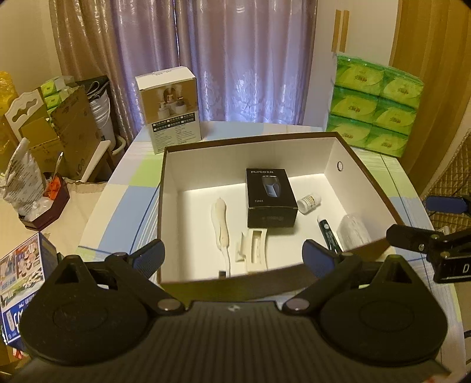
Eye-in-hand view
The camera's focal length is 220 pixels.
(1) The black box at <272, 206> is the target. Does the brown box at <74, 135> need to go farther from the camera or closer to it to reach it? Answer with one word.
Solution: closer
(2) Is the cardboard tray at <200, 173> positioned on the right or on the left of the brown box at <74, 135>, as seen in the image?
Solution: right
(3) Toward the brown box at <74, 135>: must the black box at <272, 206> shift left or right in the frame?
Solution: left
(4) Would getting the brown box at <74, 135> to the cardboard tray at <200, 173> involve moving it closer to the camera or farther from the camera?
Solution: closer
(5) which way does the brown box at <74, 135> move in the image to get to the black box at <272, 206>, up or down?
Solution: down
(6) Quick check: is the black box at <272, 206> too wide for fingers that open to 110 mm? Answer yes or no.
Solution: no
